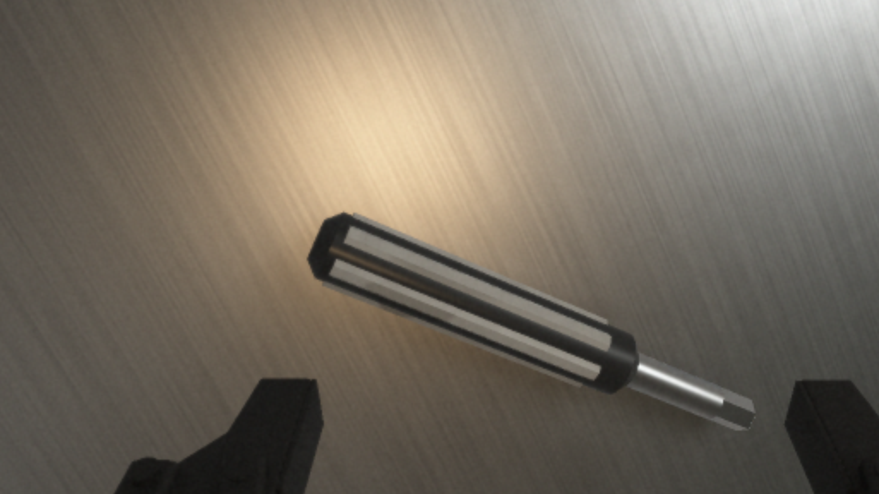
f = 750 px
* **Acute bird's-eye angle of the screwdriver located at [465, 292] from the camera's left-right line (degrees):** 24
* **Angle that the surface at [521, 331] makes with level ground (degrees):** 8
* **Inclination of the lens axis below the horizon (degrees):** 78
